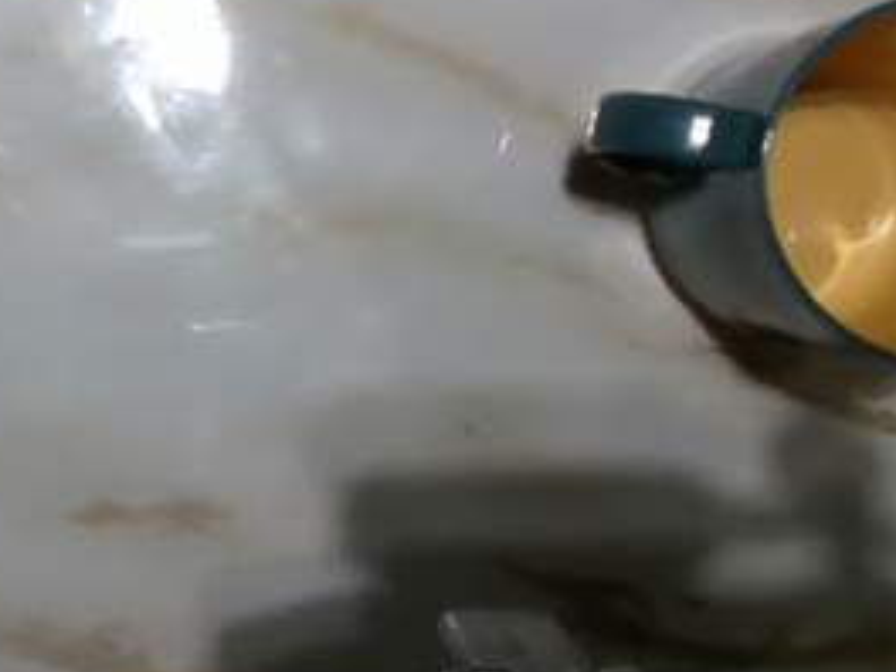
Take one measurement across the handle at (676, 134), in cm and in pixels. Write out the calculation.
Actual span ≈ 3.9 cm
Edges: (593, 128), (762, 142)
Apparent span = √((762 − 593)² + (142 − 128)²) = 170 px
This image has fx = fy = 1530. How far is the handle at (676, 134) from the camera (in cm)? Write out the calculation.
Distance = focal length × actual span / apparent span = 1530 × 3.9 / 170 = 35.1 cm
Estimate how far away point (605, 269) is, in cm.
43.0
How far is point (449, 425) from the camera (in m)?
0.432
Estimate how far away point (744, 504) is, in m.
0.433
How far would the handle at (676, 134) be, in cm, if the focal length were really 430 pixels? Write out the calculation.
Distance = focal length × actual span / apparent span = 430 × 3.9 / 170 = 9.9 cm
